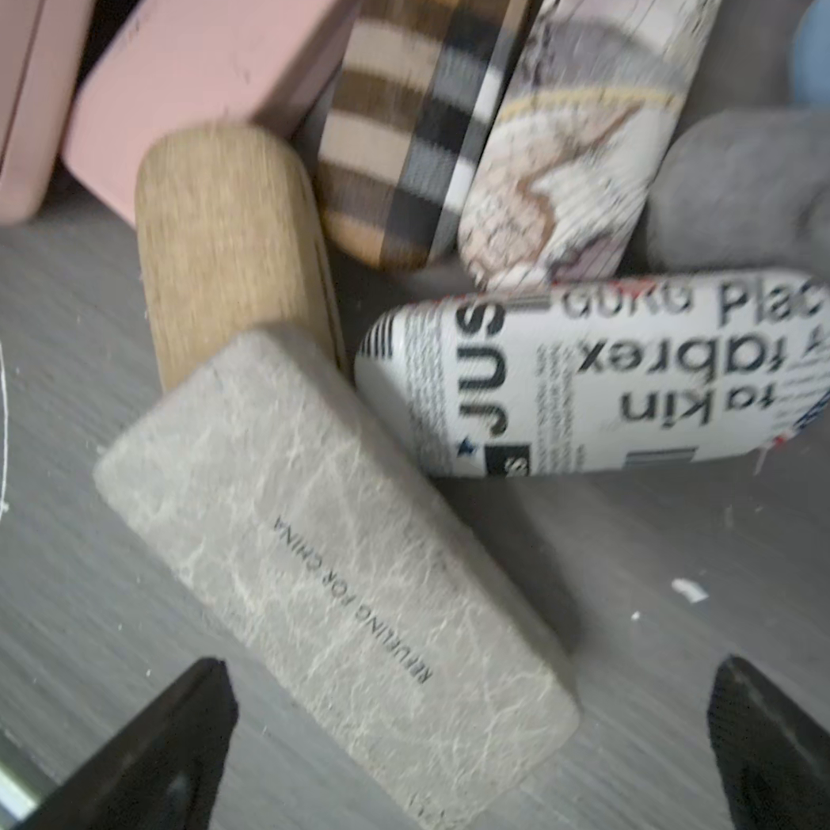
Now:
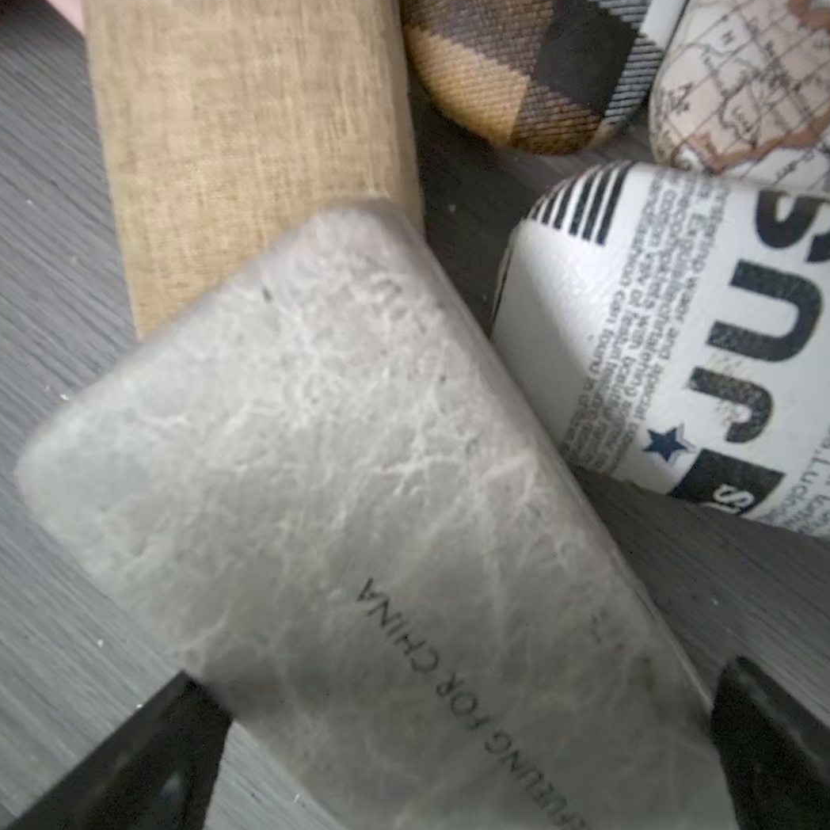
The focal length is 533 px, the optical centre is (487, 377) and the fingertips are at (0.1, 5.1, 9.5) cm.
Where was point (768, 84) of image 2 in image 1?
[509, 230]
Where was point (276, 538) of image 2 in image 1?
[228, 497]
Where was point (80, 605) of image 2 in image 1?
[106, 599]
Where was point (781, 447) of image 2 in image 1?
[520, 430]
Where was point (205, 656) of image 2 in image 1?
[193, 570]
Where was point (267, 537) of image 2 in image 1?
[223, 497]
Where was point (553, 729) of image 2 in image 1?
[393, 601]
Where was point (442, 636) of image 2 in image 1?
[322, 547]
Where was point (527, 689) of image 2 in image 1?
[374, 576]
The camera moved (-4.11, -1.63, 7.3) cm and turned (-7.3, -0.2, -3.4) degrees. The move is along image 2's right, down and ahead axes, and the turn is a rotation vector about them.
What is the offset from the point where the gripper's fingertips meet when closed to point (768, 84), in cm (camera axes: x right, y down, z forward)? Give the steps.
Same point in image 1: (509, 230)
Lens distortion: small
Without the rotation = (509, 230) rotated by (7.3, 0.2, 3.4) degrees = (523, 156)
Parallax in x = 523 - 768 = -245 px
Pixels from centre = 523 - 487 = 36 px
Depth = (focal length * move right - pixels from centre * move ahead) / parallax = (533 * (-4.11) - 36 * 7.3) / (-245) = (-2190.63 - 262.8) / (-245) = -2453.43 / (-245) = 10.0 cm
Right of the camera ≈ 5.3 cm
Down from the camera ≈ -5.1 cm
Offset = (right, down, depth) - fingertips = (5.3, -5.1, 10.0) - (0.1, 5.1, 9.5) = (5.2, -10.2, 0.5) cm
Would the fingertips close on that exact spot? no
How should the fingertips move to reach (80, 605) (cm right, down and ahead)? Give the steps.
Same point in image 1: (106, 599)
Lens distortion: small
Without the rotation = (106, 599) rotated by (7.3, 0.2, 3.4) degrees = (114, 501)
Parallax in y = 501 - 605 = -104 px
Pixels from centre = 501 - 377 = 124 px
Depth = (focal length * move down - pixels from centre * move ahead) / parallax = (533 * (-1.63) - 124 * 7.3) / (-104) = (-868.79 - 905.2) / (-104) = -1773.99 / (-104) = 17.1 cm
Right of the camera ≈ -13.1 cm
Down from the camera ≈ 6.8 cm
Offset = (right, down, depth) - fingertips = (-13.1, 6.8, 17.1) - (0.1, 5.1, 9.5) = (-13.2, 1.7, 7.6) cm
Would the fingertips close on that exact spot? no
